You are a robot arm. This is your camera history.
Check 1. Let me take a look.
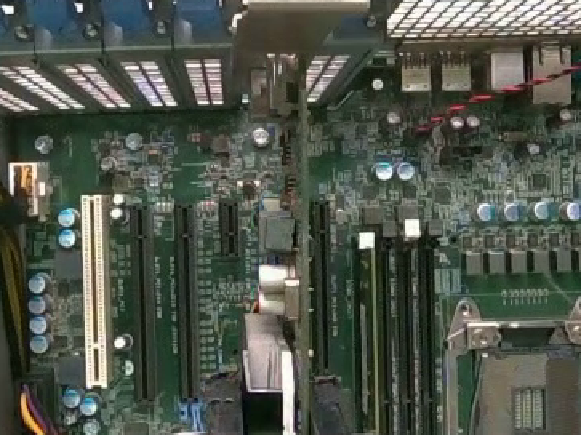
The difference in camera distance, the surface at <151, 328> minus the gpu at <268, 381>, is 5.8 inches.
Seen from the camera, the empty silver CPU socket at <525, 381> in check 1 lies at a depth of 11.9 inches.
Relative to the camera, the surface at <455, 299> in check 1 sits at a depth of 11.8 inches.
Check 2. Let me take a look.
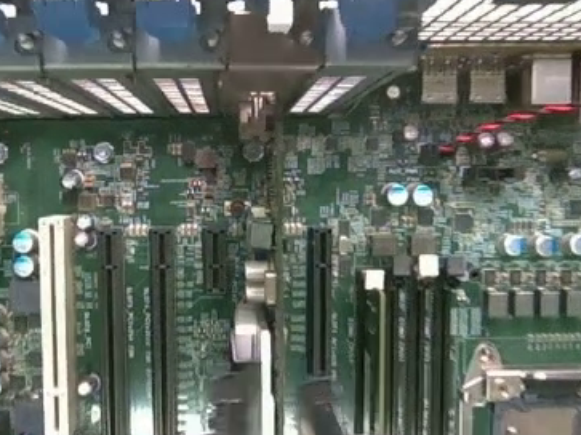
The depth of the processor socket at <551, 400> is 10.4 inches.
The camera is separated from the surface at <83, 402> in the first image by 11.0 inches.
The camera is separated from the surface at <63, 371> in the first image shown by 11.0 inches.
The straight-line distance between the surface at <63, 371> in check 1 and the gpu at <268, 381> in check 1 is 6.9 inches.
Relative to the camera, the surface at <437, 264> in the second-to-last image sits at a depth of 11.8 inches.
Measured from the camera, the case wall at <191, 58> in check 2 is 5.4 inches away.
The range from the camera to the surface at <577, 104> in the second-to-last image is 12.0 inches.
